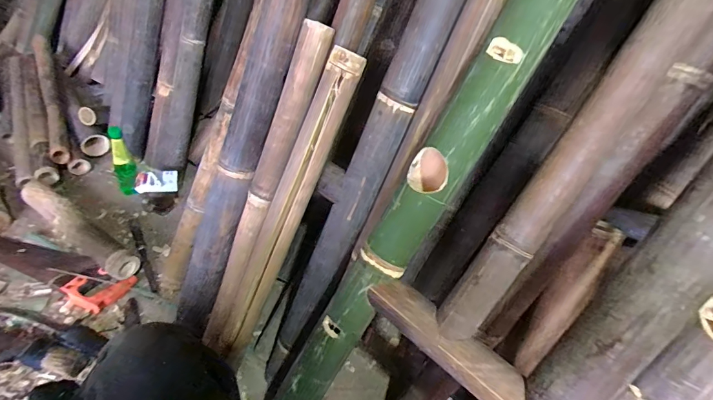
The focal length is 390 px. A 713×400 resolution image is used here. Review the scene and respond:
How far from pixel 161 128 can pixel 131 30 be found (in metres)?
0.265

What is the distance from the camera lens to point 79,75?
1328mm

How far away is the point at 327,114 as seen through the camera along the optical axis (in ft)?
1.869

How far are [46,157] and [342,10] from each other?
93.6 cm

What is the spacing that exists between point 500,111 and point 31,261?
0.998 metres

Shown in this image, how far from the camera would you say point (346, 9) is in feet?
1.865

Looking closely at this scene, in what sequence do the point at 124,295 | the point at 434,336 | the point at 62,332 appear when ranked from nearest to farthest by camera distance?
the point at 434,336, the point at 62,332, the point at 124,295

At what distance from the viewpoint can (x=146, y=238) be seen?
3.079 ft

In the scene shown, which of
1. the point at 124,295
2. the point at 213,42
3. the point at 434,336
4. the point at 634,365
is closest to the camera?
the point at 634,365

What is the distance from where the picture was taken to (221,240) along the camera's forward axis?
26.76 inches

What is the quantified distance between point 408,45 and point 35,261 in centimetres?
92.2

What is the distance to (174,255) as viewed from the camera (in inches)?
33.13

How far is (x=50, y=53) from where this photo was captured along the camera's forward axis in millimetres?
1281

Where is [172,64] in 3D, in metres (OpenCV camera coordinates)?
(-0.474, -0.349, 0.955)

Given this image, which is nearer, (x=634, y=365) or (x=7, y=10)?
(x=634, y=365)

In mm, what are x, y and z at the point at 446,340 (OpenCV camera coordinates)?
(107, 170, 506)

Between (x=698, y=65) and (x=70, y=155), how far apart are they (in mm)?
1272

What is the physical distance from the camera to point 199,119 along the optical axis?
1311 millimetres

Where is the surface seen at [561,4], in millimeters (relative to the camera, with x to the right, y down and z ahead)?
(210, -203, 425)

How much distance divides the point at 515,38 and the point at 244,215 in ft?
1.564

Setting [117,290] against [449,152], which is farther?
[117,290]

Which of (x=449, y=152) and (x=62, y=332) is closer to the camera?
(x=449, y=152)

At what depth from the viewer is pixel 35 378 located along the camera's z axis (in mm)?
676
